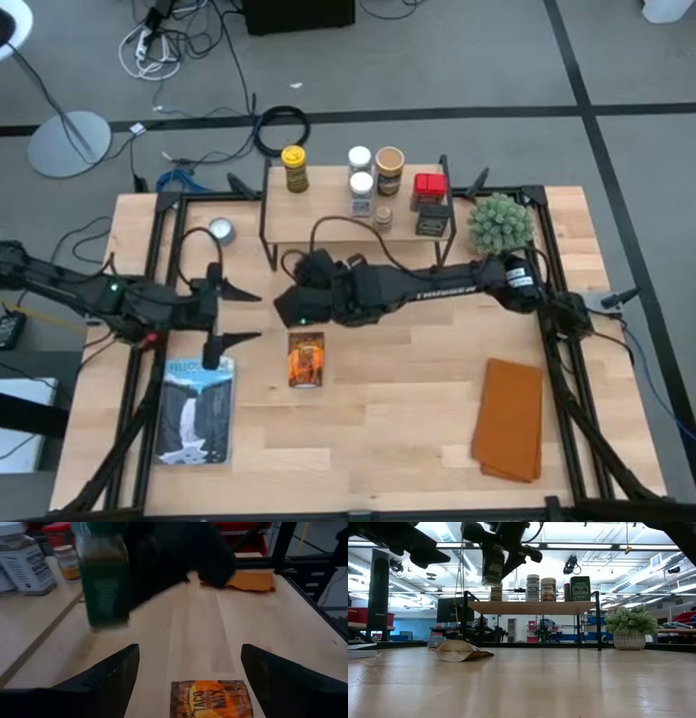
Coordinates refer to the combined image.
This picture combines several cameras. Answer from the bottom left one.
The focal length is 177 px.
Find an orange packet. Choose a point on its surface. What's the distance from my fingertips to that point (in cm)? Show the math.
Where the fingertips would meet: pixel (191, 652), depth ~ 11.0 cm
Orange packet: pixel (211, 699), depth ~ 27.6 cm
Ahead = object depth - fingertip depth = 27.6 - 11.0 = 16.6 cm
Right of the fingertips ~ 4.7 cm
Down from the fingertips ~ 10.3 cm
Total distance = sqrt(ahead**2 + right**2 + down**2) = sqrt(16.6**2 + 4.7**2 + 10.3**2) = 20.1 cm
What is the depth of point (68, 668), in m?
0.356
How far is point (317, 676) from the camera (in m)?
0.066
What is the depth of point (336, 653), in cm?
34.9
